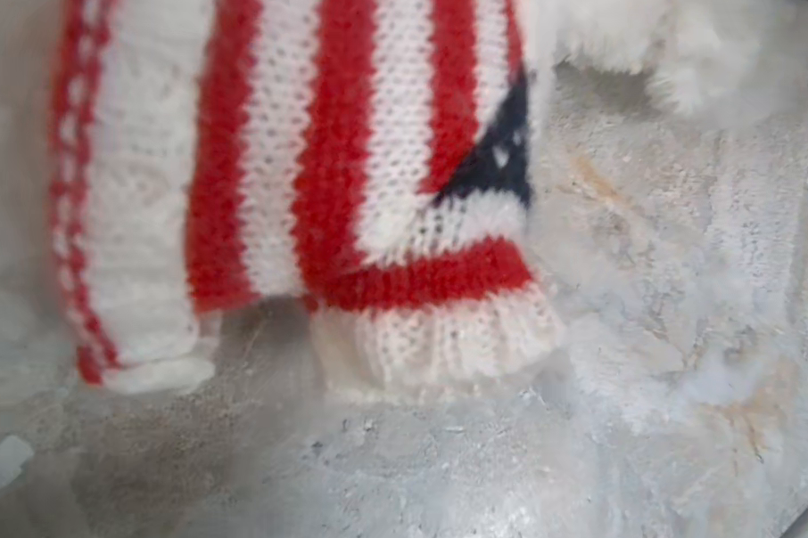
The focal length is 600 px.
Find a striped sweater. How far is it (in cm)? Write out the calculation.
Location: (290, 144)
Edge pixels: (62, 40), (518, 30)
Size in pixels = √((518 - 62)² + (40 - 30)²) = 456 px
Real size ≈ 7.0 cm
Depth = focal length × real size / size in pixels = 600 × 7.0 / 456 = 9.2 cm
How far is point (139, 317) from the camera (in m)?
0.09
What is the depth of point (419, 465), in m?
0.16
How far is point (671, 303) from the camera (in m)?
0.22
